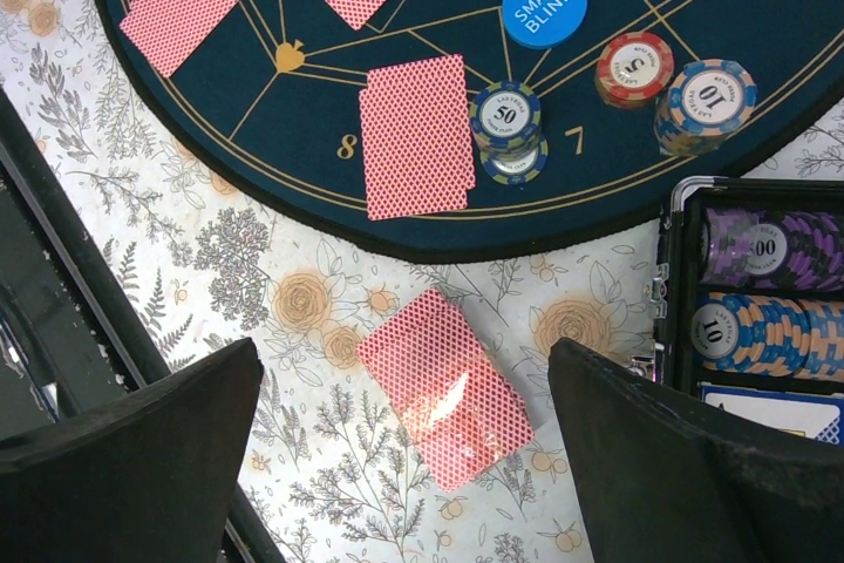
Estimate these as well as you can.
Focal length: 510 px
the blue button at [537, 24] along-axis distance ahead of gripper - 9.3 inches
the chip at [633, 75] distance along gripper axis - 7.6 inches
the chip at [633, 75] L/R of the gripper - right
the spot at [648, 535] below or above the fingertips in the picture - below
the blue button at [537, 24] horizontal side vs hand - right
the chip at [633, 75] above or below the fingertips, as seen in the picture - above
